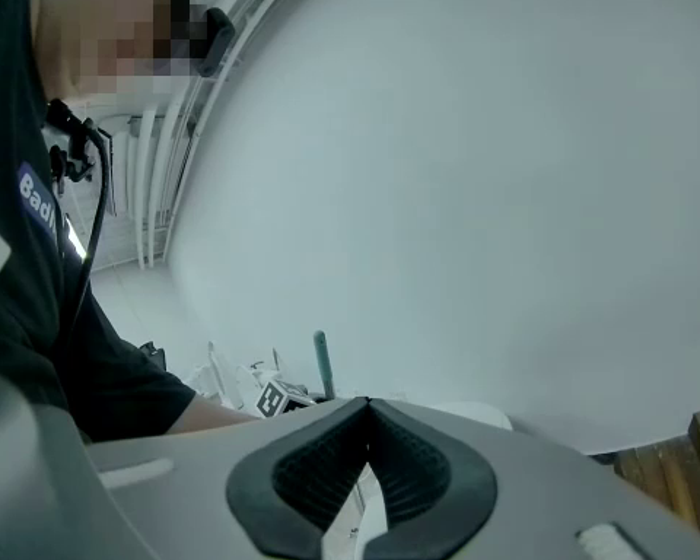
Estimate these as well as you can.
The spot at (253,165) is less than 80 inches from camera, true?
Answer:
Yes
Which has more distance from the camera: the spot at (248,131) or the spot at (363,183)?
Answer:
The spot at (248,131)
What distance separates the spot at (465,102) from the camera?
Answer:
Approximately 19.3 inches
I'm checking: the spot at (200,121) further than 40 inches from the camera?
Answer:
Yes
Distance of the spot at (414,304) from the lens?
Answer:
Approximately 30.0 inches
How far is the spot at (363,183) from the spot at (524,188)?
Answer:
Approximately 20.5 inches
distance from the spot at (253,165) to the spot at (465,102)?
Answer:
Approximately 43.0 inches
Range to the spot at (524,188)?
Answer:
Approximately 18.4 inches
